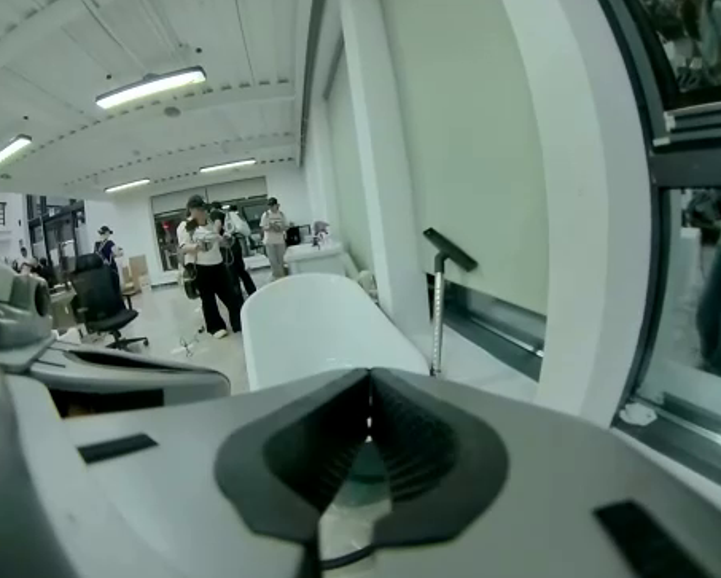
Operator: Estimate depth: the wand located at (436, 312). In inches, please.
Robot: 31.5 inches.
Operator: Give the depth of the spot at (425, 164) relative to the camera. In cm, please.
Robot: 86.7 centimeters.
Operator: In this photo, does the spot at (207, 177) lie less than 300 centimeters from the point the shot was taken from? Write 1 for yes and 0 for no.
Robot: 0
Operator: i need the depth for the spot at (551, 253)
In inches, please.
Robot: 11.3 inches.
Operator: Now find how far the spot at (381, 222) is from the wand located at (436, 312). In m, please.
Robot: 0.489 meters.
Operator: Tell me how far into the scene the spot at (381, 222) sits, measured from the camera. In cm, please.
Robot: 105.0 centimeters.
